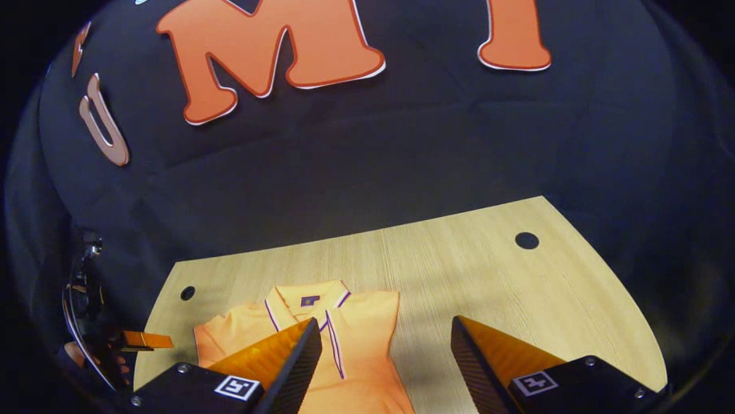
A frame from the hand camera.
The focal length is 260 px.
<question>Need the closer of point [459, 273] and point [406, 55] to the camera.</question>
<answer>point [406, 55]</answer>
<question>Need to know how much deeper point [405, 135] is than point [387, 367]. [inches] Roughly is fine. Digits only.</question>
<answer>5</answer>
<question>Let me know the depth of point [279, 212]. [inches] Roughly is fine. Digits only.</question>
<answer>22</answer>
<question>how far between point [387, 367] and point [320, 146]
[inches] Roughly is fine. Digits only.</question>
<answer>17</answer>
